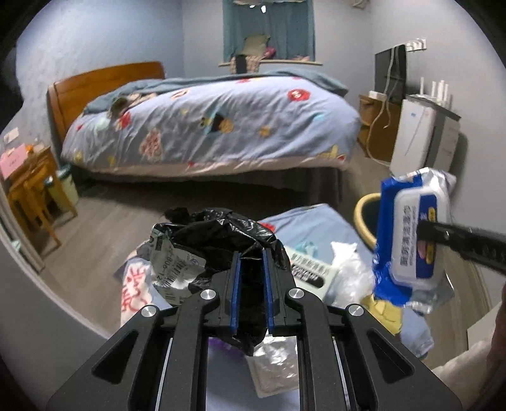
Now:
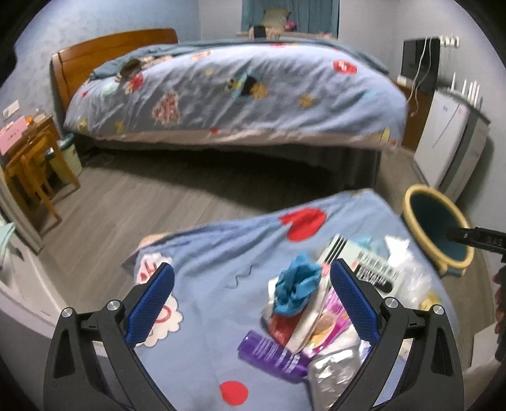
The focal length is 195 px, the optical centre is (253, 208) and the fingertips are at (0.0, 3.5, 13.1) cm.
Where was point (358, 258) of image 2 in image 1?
[292, 259]
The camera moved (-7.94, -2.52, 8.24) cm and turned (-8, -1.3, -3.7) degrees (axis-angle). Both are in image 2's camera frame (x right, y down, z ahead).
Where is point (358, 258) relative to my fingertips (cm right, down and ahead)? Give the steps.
Match in image 1: (292, 259)
Lens distortion: too large to triangulate
Depth ≈ 24.0 cm
Right of the camera ≈ 14.9 cm
Down from the camera ≈ 7.0 cm
From the fingertips = (right, down, depth) - fingertips = (14.9, 7.0, 24.0) - (0.0, 3.5, 13.1) = (14.9, 3.5, 10.9) cm
Is that point where the fingertips would close? no
